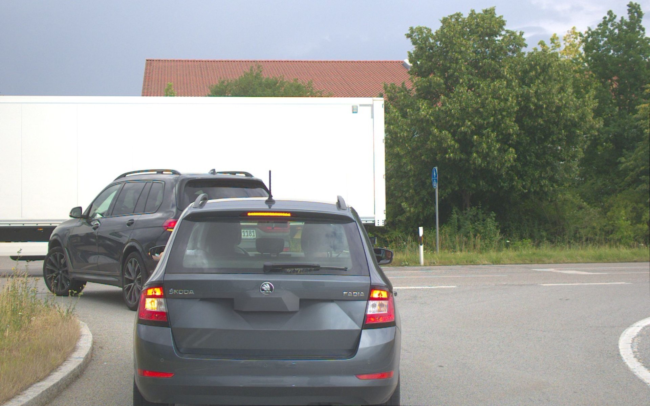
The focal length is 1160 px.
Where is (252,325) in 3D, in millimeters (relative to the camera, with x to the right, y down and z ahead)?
(-392, 705, 6490)

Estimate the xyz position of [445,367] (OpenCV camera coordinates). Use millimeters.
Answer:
(1078, 1479, 10207)

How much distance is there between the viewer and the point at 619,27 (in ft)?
153

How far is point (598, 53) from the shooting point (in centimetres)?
4838

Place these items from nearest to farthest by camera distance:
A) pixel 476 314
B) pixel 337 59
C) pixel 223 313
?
pixel 223 313
pixel 476 314
pixel 337 59

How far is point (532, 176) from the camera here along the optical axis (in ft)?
128

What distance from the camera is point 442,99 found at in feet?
133

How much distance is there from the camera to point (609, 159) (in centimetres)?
4674

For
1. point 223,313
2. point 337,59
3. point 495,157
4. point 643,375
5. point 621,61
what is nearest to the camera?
point 223,313

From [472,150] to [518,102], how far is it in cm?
249

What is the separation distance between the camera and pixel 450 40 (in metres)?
39.4

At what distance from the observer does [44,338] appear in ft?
35.4

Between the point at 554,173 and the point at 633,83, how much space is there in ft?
29.4

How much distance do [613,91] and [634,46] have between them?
312 centimetres

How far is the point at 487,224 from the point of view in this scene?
39.0 metres

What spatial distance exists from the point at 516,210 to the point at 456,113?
5588 millimetres

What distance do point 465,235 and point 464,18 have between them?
7527 millimetres

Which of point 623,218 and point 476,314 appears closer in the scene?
point 476,314

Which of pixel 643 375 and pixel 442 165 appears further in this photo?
pixel 442 165

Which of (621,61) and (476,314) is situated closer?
(476,314)

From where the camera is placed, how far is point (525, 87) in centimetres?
3772

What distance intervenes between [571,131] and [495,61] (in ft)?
11.6

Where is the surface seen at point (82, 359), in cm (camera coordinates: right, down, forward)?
(-202, 134, 972)
